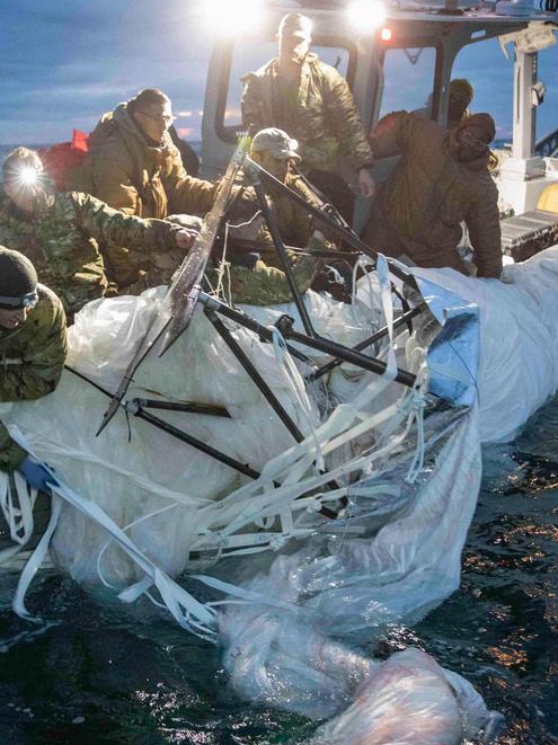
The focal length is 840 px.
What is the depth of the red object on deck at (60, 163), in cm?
502.7
